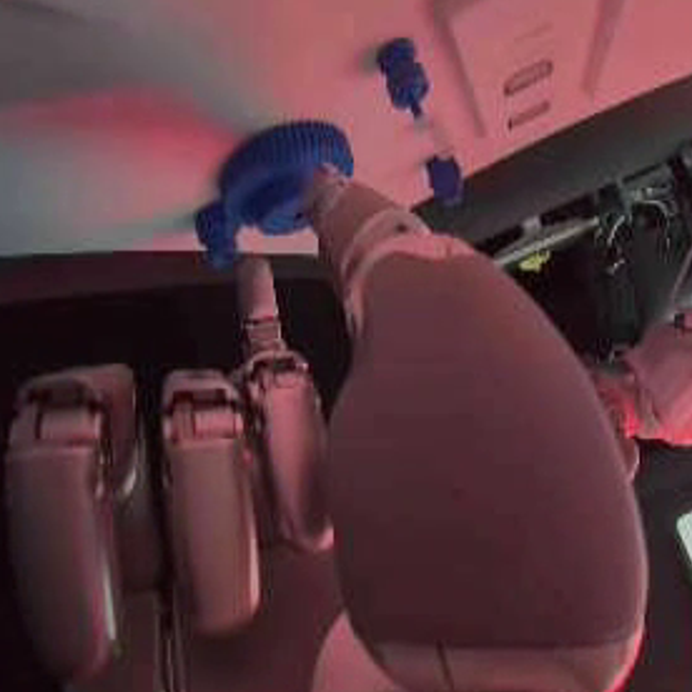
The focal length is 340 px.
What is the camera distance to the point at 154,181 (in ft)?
0.362

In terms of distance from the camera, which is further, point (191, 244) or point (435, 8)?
point (191, 244)

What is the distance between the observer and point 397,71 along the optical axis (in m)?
0.093

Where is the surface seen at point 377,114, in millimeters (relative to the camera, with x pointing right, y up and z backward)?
(13, 77, -127)

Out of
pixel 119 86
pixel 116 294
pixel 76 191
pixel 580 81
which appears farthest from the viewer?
pixel 116 294

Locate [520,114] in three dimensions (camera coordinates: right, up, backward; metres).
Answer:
(0.092, 0.097, -0.148)

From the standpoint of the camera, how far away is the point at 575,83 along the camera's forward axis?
0.128 meters

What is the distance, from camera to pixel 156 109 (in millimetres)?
79

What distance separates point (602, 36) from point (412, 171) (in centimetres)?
12.3

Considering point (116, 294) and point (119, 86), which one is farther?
point (116, 294)

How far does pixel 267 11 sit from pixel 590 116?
0.219 meters

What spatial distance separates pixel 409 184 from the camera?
0.213 meters

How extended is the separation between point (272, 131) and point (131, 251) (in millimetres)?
103

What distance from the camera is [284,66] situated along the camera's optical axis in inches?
3.40

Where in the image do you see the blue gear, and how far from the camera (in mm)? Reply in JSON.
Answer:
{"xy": [279, 171], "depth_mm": 120}

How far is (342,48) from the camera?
0.287 feet

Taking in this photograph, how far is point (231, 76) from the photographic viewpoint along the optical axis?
8.2 centimetres

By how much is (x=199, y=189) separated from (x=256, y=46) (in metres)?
0.067
